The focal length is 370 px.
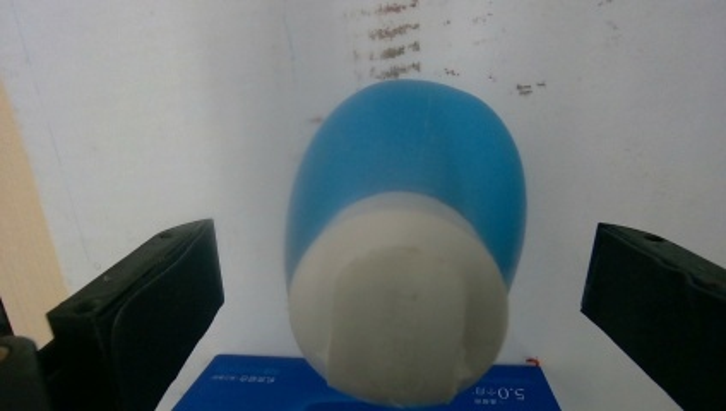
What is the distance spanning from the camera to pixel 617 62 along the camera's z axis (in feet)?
0.683

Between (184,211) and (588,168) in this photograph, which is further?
(184,211)

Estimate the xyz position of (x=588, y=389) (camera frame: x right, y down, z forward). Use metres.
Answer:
(0.162, 0.132, 0.265)

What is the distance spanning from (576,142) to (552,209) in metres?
0.043

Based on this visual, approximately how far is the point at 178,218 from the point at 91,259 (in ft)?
0.279

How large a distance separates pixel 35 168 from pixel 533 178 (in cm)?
34.7

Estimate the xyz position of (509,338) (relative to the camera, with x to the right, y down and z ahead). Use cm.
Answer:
(10.3, 9.3, 26.1)

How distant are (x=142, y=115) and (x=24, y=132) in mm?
93

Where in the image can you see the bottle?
[411,190]

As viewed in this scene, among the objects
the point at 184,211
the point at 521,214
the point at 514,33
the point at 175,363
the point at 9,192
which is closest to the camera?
the point at 175,363

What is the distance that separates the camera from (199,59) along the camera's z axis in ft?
0.768

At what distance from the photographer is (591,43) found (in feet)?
0.680

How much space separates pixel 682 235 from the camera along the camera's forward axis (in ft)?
0.752

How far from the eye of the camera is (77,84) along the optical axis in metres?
0.248

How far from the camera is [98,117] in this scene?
9.94 inches

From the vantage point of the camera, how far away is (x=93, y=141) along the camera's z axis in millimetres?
257

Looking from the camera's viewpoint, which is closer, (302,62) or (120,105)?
(302,62)

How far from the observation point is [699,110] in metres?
0.210
